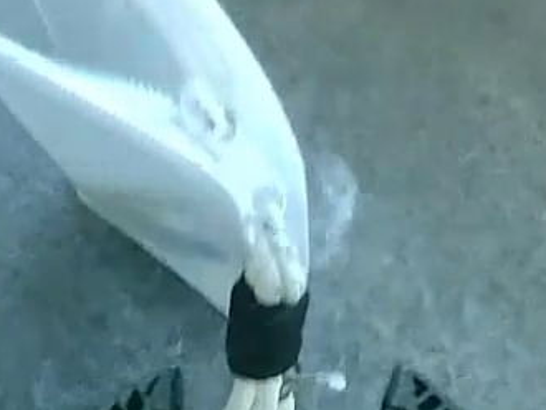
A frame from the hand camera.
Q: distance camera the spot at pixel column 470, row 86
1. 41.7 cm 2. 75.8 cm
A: 1
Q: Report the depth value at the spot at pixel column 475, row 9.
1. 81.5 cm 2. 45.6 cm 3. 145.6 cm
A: 2
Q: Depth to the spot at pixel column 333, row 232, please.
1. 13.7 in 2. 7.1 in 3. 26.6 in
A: 1
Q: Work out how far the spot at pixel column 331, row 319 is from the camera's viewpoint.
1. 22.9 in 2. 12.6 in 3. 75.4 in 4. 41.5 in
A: 2
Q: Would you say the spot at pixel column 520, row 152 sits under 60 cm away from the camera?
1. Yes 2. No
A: 1
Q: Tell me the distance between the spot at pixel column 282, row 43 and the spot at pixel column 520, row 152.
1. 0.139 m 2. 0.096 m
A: 1
